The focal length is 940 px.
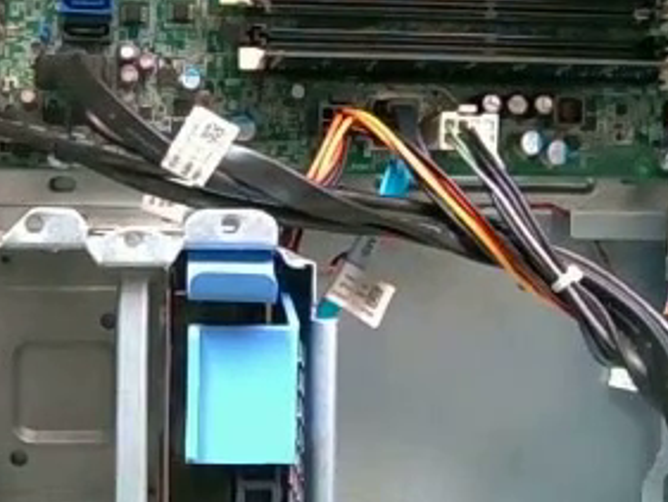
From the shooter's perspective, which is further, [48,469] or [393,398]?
[393,398]

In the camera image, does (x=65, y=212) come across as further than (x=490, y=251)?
No

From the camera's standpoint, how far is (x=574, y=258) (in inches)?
11.11

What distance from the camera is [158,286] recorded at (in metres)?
0.176

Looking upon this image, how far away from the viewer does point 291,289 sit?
0.608 feet

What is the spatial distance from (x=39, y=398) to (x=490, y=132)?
0.176 m

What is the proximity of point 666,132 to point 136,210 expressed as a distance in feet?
0.608

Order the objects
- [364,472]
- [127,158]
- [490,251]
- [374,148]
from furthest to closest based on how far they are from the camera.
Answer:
[364,472] → [374,148] → [490,251] → [127,158]

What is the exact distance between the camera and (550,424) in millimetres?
358

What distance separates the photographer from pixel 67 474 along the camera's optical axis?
320 millimetres

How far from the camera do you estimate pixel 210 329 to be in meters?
0.174

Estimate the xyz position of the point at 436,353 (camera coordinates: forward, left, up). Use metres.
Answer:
(0.349, -0.036, -0.037)

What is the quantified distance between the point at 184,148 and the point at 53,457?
13.8 cm

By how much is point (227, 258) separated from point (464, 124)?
0.481ft

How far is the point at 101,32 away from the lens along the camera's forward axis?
0.298 metres

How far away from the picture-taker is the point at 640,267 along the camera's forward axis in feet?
1.143

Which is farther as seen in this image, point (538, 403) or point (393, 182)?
point (538, 403)

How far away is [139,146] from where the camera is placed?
25.0 centimetres

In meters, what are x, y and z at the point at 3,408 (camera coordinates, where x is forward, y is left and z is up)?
(0.315, 0.114, -0.054)

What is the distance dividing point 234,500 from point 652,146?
0.221 m

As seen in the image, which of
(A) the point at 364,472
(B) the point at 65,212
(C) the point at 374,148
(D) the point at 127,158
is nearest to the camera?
(B) the point at 65,212

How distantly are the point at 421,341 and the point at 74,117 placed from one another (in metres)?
0.153

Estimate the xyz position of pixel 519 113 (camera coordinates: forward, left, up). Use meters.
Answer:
(0.320, -0.061, 0.046)
